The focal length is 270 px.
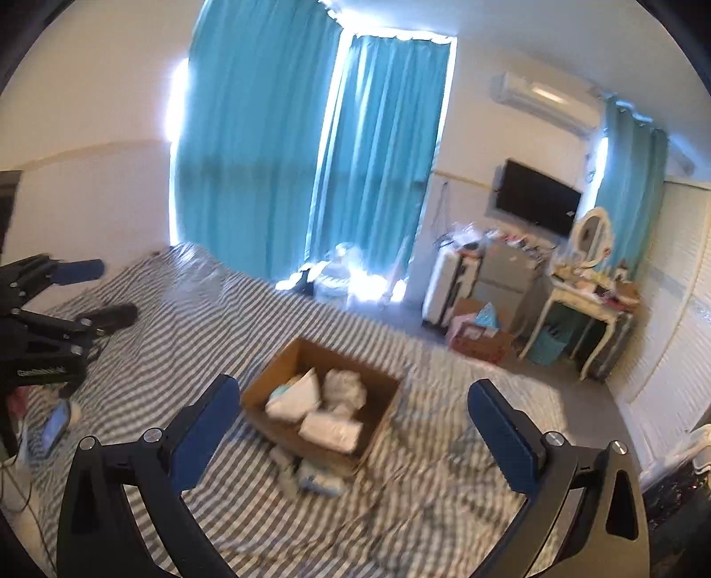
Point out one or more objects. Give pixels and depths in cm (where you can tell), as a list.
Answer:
- white pack (296, 396): 37.2 cm
- bed (187, 356): 52.3 cm
- crumpled white cloth (345, 387): 49.1 cm
- cardboard box (320, 400)

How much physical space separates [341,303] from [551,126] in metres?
2.23

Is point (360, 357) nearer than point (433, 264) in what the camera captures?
Yes

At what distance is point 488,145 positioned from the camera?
1719 mm

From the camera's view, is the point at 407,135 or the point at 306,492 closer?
the point at 306,492

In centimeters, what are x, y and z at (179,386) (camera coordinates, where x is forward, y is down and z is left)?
(45.7, 18.1, 36.0)

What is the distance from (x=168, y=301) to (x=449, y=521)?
77.7 centimetres

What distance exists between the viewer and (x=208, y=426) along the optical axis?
0.08m

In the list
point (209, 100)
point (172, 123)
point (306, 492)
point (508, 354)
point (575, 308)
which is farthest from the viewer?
point (508, 354)

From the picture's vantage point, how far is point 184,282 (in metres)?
0.75

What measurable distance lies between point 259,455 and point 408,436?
0.28 metres

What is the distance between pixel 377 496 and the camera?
0.37 metres

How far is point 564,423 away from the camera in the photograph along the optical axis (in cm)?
48.1

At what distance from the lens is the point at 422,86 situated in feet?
5.70

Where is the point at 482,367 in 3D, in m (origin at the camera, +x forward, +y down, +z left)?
(0.704, 0.197, -0.365)

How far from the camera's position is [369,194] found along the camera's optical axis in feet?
7.41

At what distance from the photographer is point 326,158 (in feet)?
7.11

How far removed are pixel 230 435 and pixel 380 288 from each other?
2.11 m
